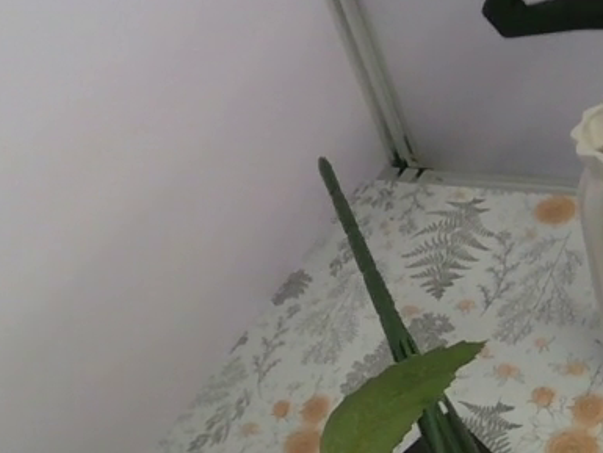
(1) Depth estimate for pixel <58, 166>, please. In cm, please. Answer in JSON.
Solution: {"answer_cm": 58.7}
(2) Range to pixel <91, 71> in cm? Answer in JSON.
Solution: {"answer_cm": 59.9}
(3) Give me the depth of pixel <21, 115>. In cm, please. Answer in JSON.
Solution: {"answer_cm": 55.7}
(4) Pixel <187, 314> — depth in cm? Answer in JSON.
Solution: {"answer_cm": 71.5}
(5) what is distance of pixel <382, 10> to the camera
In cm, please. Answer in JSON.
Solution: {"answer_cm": 81.0}
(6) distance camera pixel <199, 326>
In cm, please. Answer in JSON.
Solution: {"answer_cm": 72.9}
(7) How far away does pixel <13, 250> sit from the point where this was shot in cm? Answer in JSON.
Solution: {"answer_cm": 56.5}
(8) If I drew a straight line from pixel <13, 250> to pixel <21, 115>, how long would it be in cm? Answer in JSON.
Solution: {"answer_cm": 11.0}
